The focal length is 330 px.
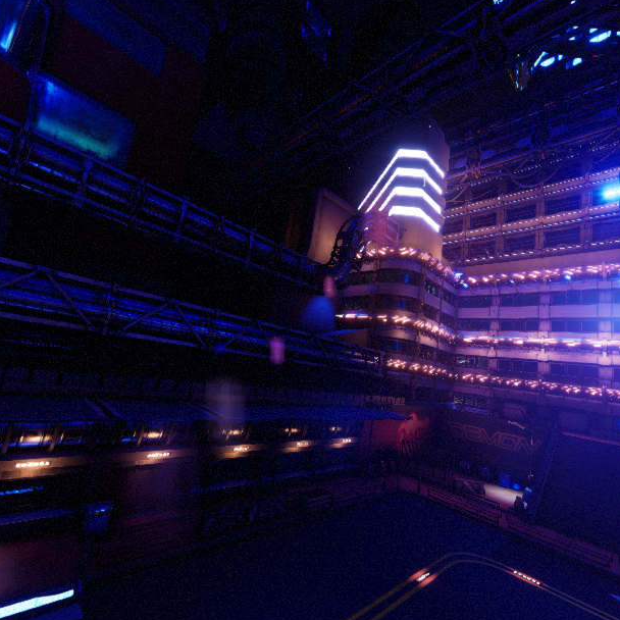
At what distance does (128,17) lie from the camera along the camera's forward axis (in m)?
27.5

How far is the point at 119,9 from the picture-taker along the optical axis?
2701 centimetres

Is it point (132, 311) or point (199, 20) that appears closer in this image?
point (132, 311)

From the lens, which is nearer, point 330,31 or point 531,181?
point 531,181

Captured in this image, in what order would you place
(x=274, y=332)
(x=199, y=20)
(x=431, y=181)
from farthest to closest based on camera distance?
(x=431, y=181), (x=199, y=20), (x=274, y=332)

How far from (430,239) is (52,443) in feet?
130

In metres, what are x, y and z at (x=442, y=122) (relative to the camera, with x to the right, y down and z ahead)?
(29.82, -42.25, 74.69)

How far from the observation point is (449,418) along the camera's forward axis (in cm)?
3678

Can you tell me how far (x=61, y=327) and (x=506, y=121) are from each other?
55.6m

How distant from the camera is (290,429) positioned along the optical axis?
22735 millimetres

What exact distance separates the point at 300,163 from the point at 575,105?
3953cm

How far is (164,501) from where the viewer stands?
17239mm

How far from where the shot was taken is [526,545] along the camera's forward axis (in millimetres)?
19428

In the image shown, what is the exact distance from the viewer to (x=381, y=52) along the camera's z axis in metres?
58.8

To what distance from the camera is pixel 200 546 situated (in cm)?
1410

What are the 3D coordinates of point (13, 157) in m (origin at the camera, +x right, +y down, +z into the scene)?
(-13.49, -6.92, 14.81)

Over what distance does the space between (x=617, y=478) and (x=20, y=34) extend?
154 ft

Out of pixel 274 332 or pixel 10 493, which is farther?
pixel 274 332

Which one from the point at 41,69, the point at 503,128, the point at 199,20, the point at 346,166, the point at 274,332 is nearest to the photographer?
the point at 274,332

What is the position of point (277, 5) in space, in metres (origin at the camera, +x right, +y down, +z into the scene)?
(-4.68, -43.94, 47.71)

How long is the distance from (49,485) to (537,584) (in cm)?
2283

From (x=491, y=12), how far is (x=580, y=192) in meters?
39.5

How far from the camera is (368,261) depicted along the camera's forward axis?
39247 mm
